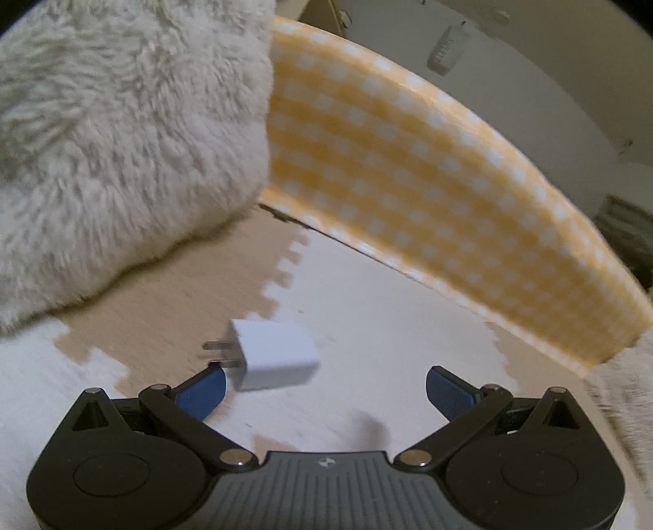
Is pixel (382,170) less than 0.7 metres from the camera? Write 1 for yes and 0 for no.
1

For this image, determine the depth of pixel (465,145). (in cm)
27.9

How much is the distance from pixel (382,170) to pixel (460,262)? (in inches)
6.3

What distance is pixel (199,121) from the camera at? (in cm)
15.6

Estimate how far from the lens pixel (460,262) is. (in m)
0.377

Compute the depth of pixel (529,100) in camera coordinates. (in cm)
125.3

